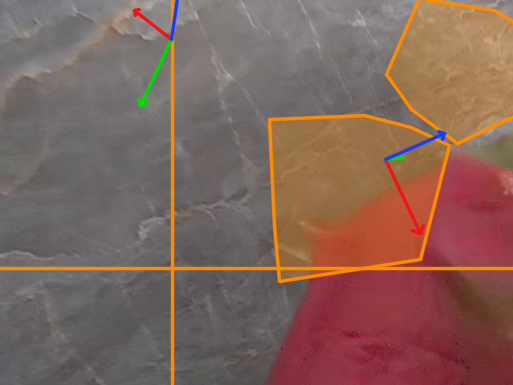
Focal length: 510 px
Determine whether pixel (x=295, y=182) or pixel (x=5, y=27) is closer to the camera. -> Pixel (x=295, y=182)
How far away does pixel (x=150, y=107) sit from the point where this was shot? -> 18.3 centimetres
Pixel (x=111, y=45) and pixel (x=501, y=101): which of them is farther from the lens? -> Pixel (x=111, y=45)
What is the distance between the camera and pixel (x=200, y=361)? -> 16.2 centimetres
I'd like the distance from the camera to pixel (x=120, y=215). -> 17.6 centimetres
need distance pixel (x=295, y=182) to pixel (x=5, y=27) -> 10.5 centimetres
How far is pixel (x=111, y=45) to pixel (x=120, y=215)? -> 5.4 centimetres
